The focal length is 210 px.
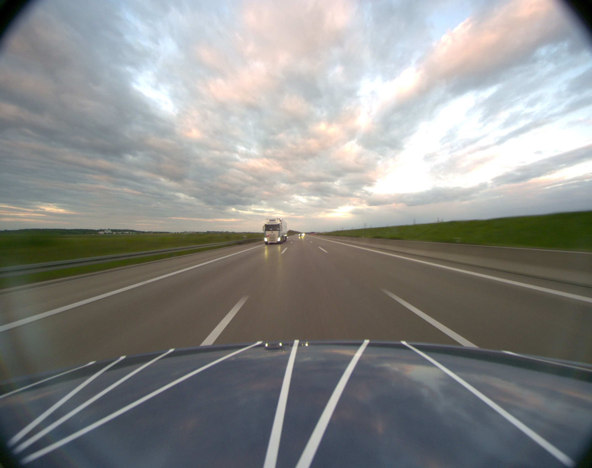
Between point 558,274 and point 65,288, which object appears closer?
point 558,274

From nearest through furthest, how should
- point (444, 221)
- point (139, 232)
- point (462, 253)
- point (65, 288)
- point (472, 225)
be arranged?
point (65, 288) → point (462, 253) → point (139, 232) → point (472, 225) → point (444, 221)

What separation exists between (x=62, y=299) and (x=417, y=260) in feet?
45.9

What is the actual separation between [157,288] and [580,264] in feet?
38.7

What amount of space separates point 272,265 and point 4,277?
8.74 metres

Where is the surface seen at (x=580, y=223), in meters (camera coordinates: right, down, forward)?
(31.71, -1.42, 23.27)

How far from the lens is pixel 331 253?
52.6 ft

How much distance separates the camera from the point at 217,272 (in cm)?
927

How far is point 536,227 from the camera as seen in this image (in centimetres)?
2706

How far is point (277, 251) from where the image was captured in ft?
64.8

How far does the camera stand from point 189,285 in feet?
23.2

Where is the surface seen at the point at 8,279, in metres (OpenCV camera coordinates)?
(-8.57, 1.29, 6.17)

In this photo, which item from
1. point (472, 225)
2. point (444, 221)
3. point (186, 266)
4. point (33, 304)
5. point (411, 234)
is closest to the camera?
point (33, 304)

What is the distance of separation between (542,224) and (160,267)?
42104 millimetres

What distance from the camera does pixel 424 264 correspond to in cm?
999

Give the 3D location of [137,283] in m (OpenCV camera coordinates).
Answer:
(-5.89, 1.72, 7.69)

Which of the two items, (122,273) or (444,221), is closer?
(122,273)

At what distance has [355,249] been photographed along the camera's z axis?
61.2 ft

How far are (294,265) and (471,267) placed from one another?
7546 millimetres

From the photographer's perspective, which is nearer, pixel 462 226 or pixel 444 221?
pixel 462 226

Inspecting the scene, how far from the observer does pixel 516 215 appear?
3259 centimetres

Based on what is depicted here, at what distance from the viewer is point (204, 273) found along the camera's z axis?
914 cm

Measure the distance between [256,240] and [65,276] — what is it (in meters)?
36.3
